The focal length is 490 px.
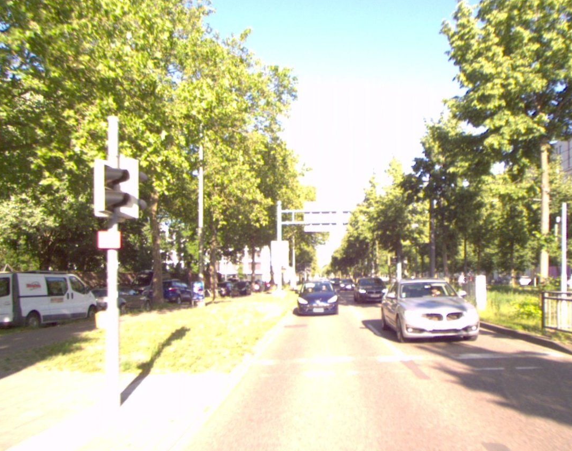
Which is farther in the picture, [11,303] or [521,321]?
[11,303]

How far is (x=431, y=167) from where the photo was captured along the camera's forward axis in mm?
23328

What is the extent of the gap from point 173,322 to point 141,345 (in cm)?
448

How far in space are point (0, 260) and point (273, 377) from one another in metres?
43.3

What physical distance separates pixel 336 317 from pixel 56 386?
13249 mm

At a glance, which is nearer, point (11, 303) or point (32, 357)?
point (32, 357)

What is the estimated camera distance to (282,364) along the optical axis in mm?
9413

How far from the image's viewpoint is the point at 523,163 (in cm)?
1371

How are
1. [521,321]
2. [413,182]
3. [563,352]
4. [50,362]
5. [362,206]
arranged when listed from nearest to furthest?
[563,352], [50,362], [521,321], [413,182], [362,206]

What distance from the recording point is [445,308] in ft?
38.0

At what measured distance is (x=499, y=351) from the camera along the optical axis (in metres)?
9.64

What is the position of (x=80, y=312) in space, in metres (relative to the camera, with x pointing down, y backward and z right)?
(3.28, -18.36, -7.47)

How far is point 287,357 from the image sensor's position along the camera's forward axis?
10120mm

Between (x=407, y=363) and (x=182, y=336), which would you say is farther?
(x=182, y=336)

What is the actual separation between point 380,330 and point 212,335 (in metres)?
4.99

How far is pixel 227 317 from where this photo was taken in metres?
17.3

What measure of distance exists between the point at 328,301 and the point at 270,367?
11782 millimetres

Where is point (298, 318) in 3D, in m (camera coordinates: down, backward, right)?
(3.92, -20.07, 0.65)

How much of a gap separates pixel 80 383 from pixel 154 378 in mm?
1116

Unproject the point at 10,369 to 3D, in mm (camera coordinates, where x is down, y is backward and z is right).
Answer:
(2629, -8922, -4889)

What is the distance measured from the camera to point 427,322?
1135 centimetres

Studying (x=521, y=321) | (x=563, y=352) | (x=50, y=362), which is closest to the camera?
(x=563, y=352)

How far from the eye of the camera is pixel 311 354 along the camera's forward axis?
1018 centimetres
